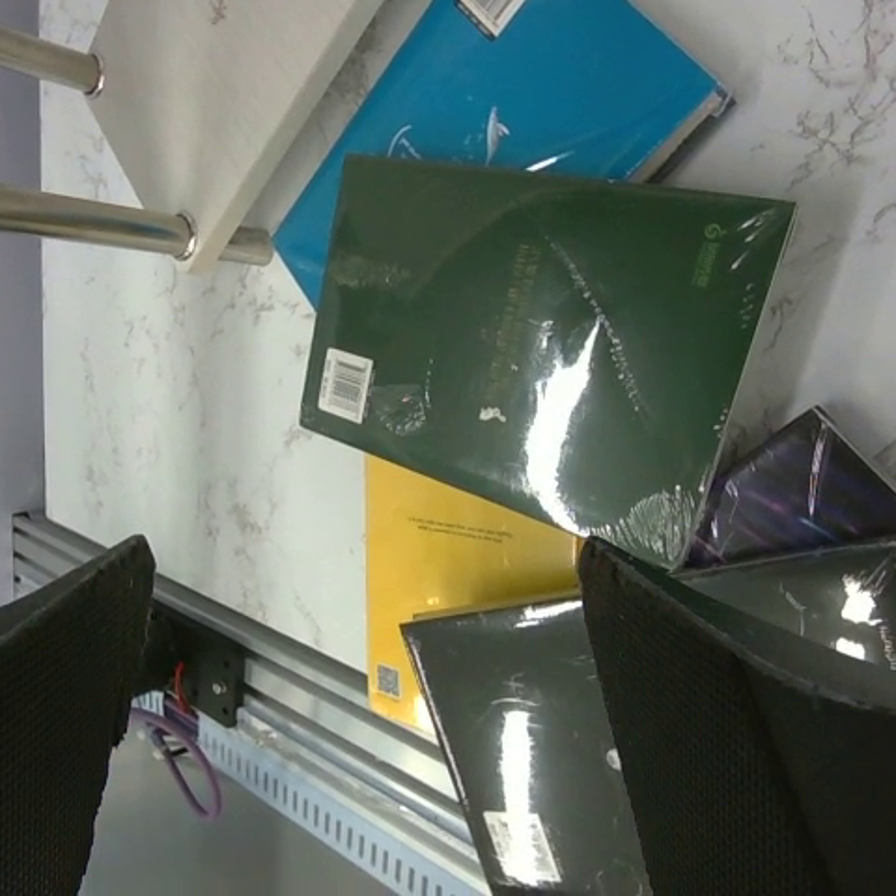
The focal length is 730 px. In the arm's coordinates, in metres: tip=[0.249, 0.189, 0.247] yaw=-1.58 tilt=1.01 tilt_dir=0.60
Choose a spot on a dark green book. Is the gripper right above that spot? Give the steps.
Dark green book: pixel (532, 336)
Where the gripper would land: (684, 465)
Error right in the picture ≈ -0.065 m
Error up in the picture ≈ 0.053 m
Picture right, in the arm's axes = (cos(yaw), sin(yaw)) = (cos(-1.58), sin(-1.58)) = (-0.009, -1.000)
Picture up, in the arm's axes = (-sin(yaw), cos(yaw)) = (1.000, -0.009)
Move = error right × picture right + error up × picture up = -0.065 × (-0.009, -1.000) + 0.053 × (1.000, -0.009) = (0.054, 0.065) m
Goal = tip + move = (0.249, 0.189) + (0.054, 0.065) = (0.303, 0.254) m
Distance to move = √(0.054² + 0.065²) = 0.085 m
Lined up (within 0.02 m)? 0.085 ≥ 0.02, so no
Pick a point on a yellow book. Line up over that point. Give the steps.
Yellow book: pixel (445, 549)
Where the gripper would land: (684, 465)
Error right in the picture ≈ -0.138 m
Error up in the picture ≈ -0.060 m
Picture right, in the arm's axes = (cos(yaw), sin(yaw)) = (cos(-1.58), sin(-1.58)) = (-0.009, -1.000)
Picture up, in the arm's axes = (-sin(yaw), cos(yaw)) = (1.000, -0.009)
Move = error right × picture right + error up × picture up = -0.138 × (-0.009, -1.000) + (-0.060) × (1.000, -0.009) = (-0.059, 0.139) m
Goal = tip + move = (0.249, 0.189) + (-0.059, 0.139) = (0.190, 0.328) m
Distance to move = √((-0.059)² + 0.139²) = 0.151 m
Already lined up (within 0.02 m)? 0.151 ≥ 0.02, so no
